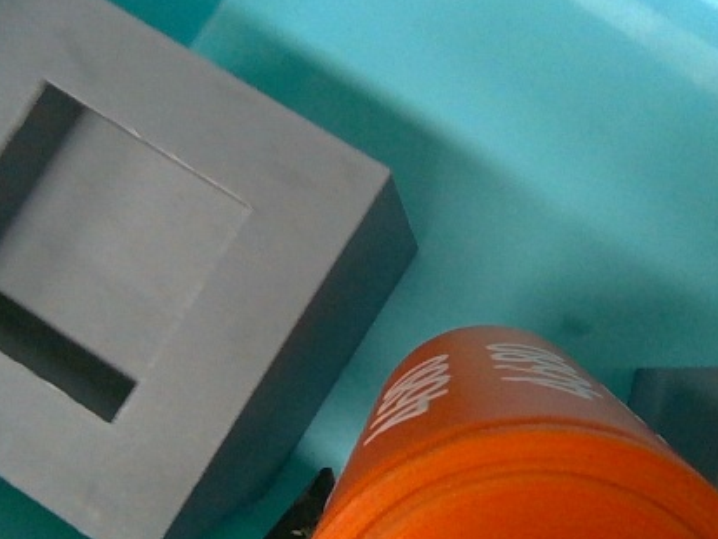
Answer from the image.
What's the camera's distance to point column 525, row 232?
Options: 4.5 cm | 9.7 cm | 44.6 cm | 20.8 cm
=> 20.8 cm
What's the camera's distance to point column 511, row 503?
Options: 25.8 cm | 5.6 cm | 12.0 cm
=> 5.6 cm
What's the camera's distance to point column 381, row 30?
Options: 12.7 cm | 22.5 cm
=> 22.5 cm
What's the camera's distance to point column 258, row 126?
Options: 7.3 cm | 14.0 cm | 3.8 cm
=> 14.0 cm
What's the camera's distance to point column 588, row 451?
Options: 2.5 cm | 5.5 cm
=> 5.5 cm
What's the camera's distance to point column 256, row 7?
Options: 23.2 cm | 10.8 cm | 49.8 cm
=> 23.2 cm
